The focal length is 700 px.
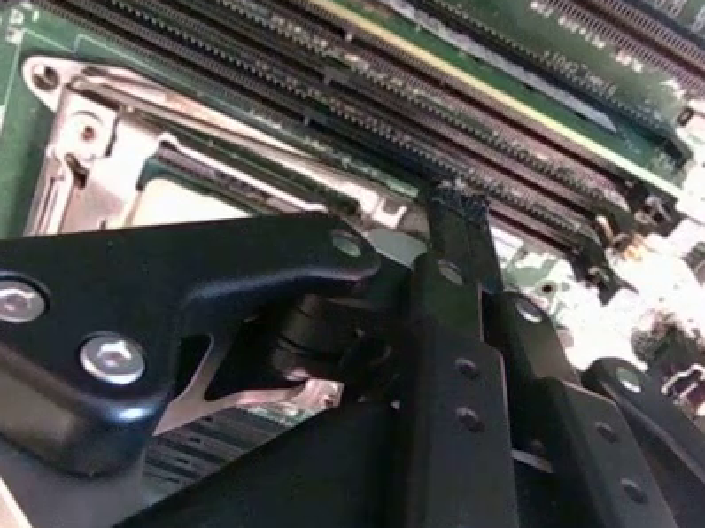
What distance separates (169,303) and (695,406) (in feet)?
0.494

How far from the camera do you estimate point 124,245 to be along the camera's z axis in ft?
0.308

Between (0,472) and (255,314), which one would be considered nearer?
(0,472)

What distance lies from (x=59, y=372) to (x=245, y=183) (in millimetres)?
95

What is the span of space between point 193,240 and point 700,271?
5.00 inches

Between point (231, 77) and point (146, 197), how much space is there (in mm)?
35

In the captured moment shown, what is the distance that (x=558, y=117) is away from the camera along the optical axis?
121 millimetres

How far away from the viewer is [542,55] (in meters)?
0.144

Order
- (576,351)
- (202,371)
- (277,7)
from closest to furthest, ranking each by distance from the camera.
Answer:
(202,371), (277,7), (576,351)

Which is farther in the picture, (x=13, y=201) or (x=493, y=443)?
(x=13, y=201)

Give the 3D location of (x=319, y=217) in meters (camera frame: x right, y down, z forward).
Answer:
(-0.006, -0.008, 0.125)

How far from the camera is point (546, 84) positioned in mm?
137

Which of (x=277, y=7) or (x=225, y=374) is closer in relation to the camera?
(x=225, y=374)

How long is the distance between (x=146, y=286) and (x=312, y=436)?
0.028 meters

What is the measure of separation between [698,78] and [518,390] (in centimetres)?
7.6

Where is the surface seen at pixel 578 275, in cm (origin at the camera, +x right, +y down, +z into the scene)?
(5.2, 0.3, 15.8)

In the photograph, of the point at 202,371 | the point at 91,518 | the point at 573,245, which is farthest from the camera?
the point at 573,245

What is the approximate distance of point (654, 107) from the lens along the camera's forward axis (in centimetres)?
14.9

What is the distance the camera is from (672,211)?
0.145m

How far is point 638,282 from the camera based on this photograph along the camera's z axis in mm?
153

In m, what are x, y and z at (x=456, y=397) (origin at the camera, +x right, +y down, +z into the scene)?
(0.013, 0.016, 0.085)

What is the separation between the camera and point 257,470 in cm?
7.3

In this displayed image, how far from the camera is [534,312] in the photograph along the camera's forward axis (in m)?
0.130
